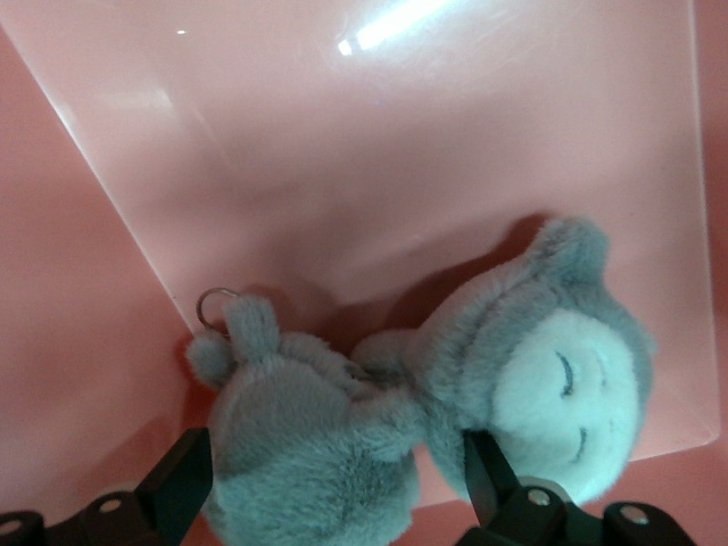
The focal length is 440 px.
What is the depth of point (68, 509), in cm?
13.0
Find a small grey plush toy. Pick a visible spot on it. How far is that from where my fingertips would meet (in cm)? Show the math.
Where the fingertips would meet: pixel (337, 435), depth ≈ 16.4 cm
Small grey plush toy: pixel (529, 357), depth ≈ 13.7 cm
Forward = object depth − fingertip depth = 13.7 − 16.4 = -2.7 cm
Right of the fingertips ≈ 6.2 cm
Down from the fingertips ≈ -3.4 cm
Straight-line distance = √(forward² + right² + down²) = √((-2.7)² + 6.2² + (-3.4)²) = 7.6 cm
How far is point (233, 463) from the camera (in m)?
0.150
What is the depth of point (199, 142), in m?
0.165
